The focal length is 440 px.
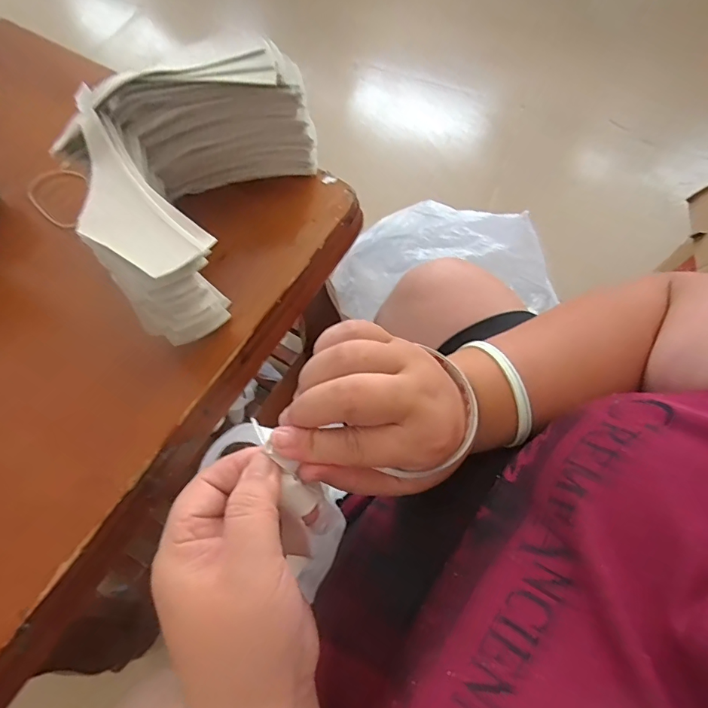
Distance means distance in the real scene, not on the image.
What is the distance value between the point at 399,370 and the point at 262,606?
0.12m

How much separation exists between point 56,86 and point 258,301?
44.8 cm

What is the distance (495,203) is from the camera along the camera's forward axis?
54.40 inches

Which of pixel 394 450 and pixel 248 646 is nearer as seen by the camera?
pixel 248 646

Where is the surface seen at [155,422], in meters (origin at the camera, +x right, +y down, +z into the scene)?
(-0.180, 0.062, 0.403)

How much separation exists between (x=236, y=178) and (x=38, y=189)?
222mm

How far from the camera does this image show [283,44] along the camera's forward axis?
2159mm

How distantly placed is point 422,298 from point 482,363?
0.17m

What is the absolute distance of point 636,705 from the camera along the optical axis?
15.1 cm

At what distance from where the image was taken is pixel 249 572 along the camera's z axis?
18.4 cm

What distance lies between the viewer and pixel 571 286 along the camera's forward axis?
59.62 inches

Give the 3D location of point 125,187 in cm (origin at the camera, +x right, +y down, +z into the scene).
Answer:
(-18.0, -13.2, 35.1)

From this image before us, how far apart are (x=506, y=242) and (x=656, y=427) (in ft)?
1.69

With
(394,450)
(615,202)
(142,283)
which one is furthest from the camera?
(615,202)

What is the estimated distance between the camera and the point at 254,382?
2.513ft

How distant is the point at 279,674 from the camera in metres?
0.18

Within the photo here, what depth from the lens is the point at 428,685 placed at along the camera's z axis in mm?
188

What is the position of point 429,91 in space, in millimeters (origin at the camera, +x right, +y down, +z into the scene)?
(201, -696, 1178)

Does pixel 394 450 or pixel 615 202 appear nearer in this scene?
pixel 394 450

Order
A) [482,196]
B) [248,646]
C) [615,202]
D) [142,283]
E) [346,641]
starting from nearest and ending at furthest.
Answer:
1. [248,646]
2. [346,641]
3. [142,283]
4. [615,202]
5. [482,196]

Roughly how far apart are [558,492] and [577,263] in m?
1.43

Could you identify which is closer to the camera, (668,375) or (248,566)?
(248,566)

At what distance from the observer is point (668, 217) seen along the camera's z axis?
1200 mm
